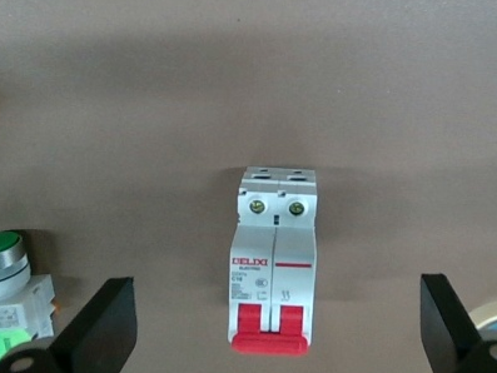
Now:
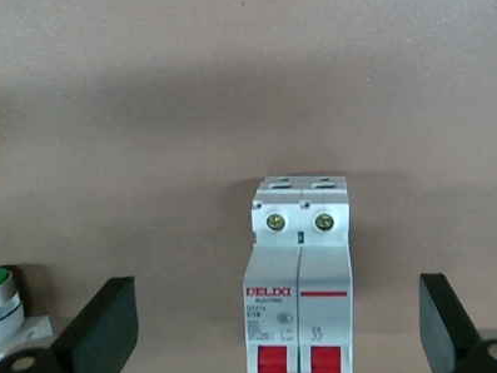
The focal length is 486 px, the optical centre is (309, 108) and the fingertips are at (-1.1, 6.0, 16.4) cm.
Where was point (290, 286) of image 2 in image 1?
[267, 258]
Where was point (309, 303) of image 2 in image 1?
[281, 272]
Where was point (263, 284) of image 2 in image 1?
[246, 255]
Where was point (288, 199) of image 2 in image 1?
[268, 188]
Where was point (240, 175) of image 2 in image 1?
[227, 164]
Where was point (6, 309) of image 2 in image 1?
[17, 268]
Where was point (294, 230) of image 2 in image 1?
[271, 214]
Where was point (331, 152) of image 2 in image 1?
[303, 148]
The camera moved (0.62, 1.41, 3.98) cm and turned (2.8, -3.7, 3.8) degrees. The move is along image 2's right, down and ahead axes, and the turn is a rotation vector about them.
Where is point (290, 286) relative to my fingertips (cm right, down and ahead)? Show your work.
Match in image 1: (267, 258)
Lens distortion: small
With the camera's turn undone = (267, 258) rotated by (-2.8, 3.7, -3.8) degrees = (309, 285)
Disparity in x = 309 − 290 = 19 px
Pixels from centre = 309 − 309 = 0 px
Depth = (focal length × move right − pixels from centre × move ahead) ÷ disparity = (486 × 0.62 − 0 × 3.98) ÷ 19 = (301.32 − 0) ÷ 19 = 301.32 ÷ 19 = 15.9 cm
Right of the camera = (x − centre x) × depth ÷ focal length = (290 − 309) × 15.9 ÷ 486 = -0.6 cm
Down from the camera = (y − centre y) × depth ÷ focal length = (286 − 108) × 15.9 ÷ 486 = 5.8 cm
Offset = (right, down, depth) − fingertips = (-0.6, 5.8, 15.9) − (-1.1, 6.0, 16.4) = (0.5, -0.2, -0.5) cm
Would the fingertips close on that exact spot? yes
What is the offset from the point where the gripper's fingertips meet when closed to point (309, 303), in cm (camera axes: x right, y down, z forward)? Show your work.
Match in image 1: (281, 272)
Lens distortion: small
With the camera's turn undone = (281, 272) rotated by (-2.8, 3.7, -3.8) degrees = (324, 299)
Disparity in x = 324 − 309 = 15 px
Pixels from centre = 324 − 309 = 15 px
Depth = (focal length × move right − pixels from centre × move ahead) ÷ disparity = (486 × 0.62 − 15 × 3.98) ÷ 15 = (301.32 − 59.7) ÷ 15 = 241.62 ÷ 15 = 16.1 cm
Right of the camera = (x − centre x) × depth ÷ focal length = (309 − 309) × 16.1 ÷ 486 = 0.0 cm
Down from the camera = (y − centre y) × depth ÷ focal length = (303 − 108) × 16.1 ÷ 486 = 6.5 cm
Offset = (right, down, depth) − fingertips = (0.0, 6.5, 16.1) − (-1.1, 6.0, 16.4) = (1.1, 0.5, -0.3) cm
Would the fingertips close on that exact spot? yes
